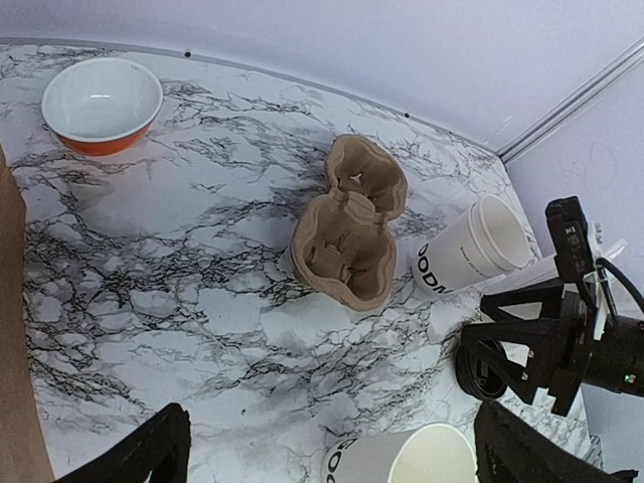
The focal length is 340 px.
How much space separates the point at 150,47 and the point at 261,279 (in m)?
0.370

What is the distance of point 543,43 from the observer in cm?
46.8

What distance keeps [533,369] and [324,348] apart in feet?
0.606

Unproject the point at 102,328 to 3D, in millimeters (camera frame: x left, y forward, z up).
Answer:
(176, 220, -63)

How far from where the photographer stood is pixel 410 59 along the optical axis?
1.644 ft

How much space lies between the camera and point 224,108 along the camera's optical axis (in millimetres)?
376

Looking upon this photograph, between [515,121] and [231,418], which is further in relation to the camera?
[515,121]

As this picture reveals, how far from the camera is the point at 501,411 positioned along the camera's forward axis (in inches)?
3.10

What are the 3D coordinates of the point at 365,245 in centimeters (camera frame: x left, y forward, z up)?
(-4.0, 35.7, 0.3)

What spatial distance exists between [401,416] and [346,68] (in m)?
0.506

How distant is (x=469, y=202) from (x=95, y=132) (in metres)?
0.560

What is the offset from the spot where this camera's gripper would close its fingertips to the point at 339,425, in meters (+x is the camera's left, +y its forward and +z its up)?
(-0.010, 0.188, -0.108)

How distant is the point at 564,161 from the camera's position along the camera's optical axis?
0.654m

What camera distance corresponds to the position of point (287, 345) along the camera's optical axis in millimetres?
293

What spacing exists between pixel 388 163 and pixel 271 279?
20.8 centimetres

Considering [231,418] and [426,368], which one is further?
[426,368]

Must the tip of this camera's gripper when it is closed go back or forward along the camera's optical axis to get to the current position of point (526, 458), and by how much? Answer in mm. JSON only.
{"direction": "back", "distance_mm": 33}

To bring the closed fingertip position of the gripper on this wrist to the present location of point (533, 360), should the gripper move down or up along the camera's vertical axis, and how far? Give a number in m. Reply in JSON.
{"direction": "down", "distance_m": 0.024}

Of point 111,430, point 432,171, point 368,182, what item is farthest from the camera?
point 432,171

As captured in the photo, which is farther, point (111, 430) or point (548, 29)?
point (548, 29)

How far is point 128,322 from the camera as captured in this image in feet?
0.765

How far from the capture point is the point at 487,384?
1.223 feet

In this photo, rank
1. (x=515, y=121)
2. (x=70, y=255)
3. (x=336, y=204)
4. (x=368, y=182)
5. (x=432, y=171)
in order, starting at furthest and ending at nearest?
(x=515, y=121), (x=432, y=171), (x=368, y=182), (x=336, y=204), (x=70, y=255)

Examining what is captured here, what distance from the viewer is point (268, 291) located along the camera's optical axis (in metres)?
0.307

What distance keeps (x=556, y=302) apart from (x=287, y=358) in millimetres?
236

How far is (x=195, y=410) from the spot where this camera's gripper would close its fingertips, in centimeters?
18.7

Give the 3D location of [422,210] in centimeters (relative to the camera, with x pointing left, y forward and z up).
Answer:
(-13.5, 47.5, 5.4)
